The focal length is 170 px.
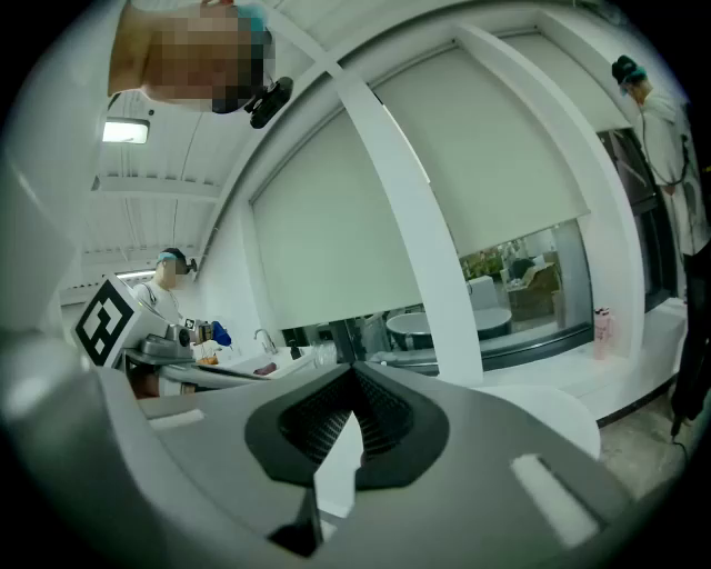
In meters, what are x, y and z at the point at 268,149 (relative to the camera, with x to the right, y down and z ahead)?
(-0.874, -1.343, 1.314)

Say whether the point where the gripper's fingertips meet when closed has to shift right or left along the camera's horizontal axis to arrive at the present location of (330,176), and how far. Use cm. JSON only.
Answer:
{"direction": "left", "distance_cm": 17.9}

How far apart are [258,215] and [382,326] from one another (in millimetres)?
1930

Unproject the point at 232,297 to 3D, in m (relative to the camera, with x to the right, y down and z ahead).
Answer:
(-1.760, 0.215, 2.098)

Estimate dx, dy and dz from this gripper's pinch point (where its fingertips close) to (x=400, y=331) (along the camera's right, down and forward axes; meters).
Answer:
(0.419, 0.394, 1.346)

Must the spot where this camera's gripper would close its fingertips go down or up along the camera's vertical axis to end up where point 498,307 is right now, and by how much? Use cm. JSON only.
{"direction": "down", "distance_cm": 10.4}

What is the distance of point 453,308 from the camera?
653mm

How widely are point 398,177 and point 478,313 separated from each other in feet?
3.18

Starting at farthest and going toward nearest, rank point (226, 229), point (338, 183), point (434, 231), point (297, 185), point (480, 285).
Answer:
point (226, 229) > point (297, 185) > point (338, 183) > point (480, 285) > point (434, 231)

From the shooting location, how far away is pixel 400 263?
3.052 ft

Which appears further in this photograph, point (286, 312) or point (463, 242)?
point (286, 312)

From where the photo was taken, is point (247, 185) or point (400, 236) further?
point (247, 185)

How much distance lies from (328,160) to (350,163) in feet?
0.80

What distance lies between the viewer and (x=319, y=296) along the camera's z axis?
133.1 cm

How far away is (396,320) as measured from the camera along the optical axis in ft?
4.79

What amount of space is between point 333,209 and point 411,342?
1298mm

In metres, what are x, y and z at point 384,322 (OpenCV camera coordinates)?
(0.279, 0.376, 1.516)

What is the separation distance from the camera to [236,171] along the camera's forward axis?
4.780 feet

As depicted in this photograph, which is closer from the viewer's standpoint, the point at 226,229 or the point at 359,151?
the point at 359,151

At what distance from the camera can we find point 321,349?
1578 millimetres

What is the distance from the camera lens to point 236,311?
2.07 metres

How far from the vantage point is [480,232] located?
2.247 feet

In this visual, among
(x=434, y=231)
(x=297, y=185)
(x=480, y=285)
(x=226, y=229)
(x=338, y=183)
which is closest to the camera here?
(x=434, y=231)

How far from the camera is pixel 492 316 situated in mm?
901

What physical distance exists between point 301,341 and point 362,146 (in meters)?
2.05

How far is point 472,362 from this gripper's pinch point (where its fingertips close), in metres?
0.80

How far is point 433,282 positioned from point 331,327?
97.5cm
